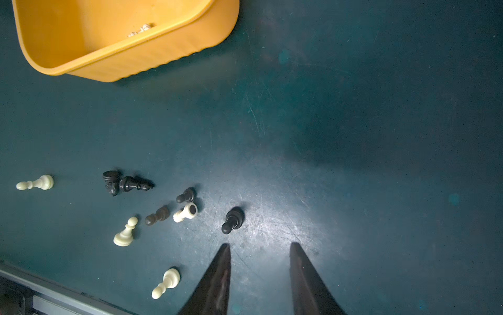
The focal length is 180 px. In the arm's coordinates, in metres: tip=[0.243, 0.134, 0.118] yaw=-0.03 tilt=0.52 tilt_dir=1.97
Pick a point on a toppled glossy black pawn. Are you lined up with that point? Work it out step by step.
Toppled glossy black pawn: at (187, 197)
Spot straight below the gripper: (278, 202)
Gap right in the image ≈ -0.112 m
Gap up in the image ≈ 0.001 m
Image right, in the arm's axes = (cos(yaw), sin(yaw)) = (cos(-0.03), sin(-0.03)) = (1.000, -0.030)
Image up, in the arm's axes = (-sin(yaw), cos(yaw)) = (0.030, 1.000)
Move = gap right × image right + gap up × image up = -0.112 × (1.000, -0.030) + 0.001 × (0.030, 1.000) = (-0.112, 0.004) m
Target = tip + move = (0.243, 0.134) + (-0.112, 0.004) = (0.131, 0.138) m
Length of the move = √((-0.112)² + 0.004²) = 0.112 m
Lined up (within 0.02 m)? 0.112 ≥ 0.02, so no
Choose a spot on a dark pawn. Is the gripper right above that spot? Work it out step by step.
Dark pawn: at (234, 218)
Spot straight below the gripper: (278, 202)
Gap right in the image ≈ -0.049 m
Gap up in the image ≈ -0.018 m
Image right, in the arm's axes = (cos(yaw), sin(yaw)) = (cos(-0.03), sin(-0.03)) = (1.000, -0.030)
Image up, in the arm's axes = (-sin(yaw), cos(yaw)) = (0.030, 1.000)
Move = gap right × image right + gap up × image up = -0.049 × (1.000, -0.030) + (-0.018) × (0.030, 1.000) = (-0.050, -0.017) m
Target = tip + move = (0.243, 0.134) + (-0.050, -0.017) = (0.193, 0.117) m
Length of the move = √((-0.050)² + (-0.017)²) = 0.053 m
Lined up (within 0.02 m)? 0.053 ≥ 0.02, so no
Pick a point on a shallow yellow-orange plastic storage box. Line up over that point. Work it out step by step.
Shallow yellow-orange plastic storage box: at (72, 34)
Spot straight below the gripper: (278, 202)
Gap right in the image ≈ -0.262 m
Gap up in the image ≈ 0.194 m
Image right, in the arm's axes = (cos(yaw), sin(yaw)) = (cos(-0.03), sin(-0.03)) = (1.000, -0.030)
Image up, in the arm's axes = (-sin(yaw), cos(yaw)) = (0.030, 1.000)
Move = gap right × image right + gap up × image up = -0.262 × (1.000, -0.030) + 0.194 × (0.030, 1.000) = (-0.256, 0.202) m
Target = tip + move = (0.243, 0.134) + (-0.256, 0.202) = (-0.013, 0.336) m
Length of the move = √((-0.256)² + 0.202²) = 0.326 m
Lined up before moving (within 0.02 m)? 0.326 ≥ 0.02, so no
